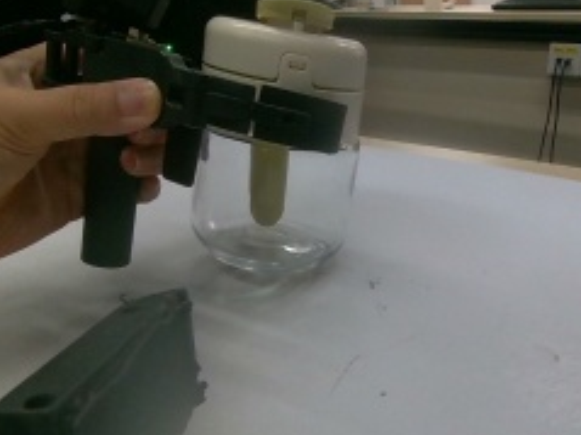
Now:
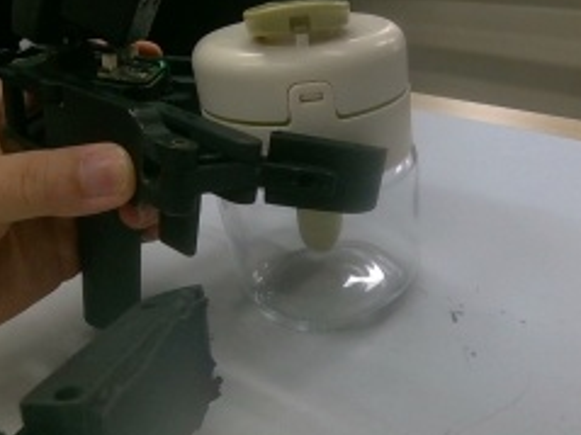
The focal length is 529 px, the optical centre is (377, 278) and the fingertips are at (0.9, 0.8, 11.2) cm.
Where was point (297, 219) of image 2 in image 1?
[246, 189]
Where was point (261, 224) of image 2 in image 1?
[219, 193]
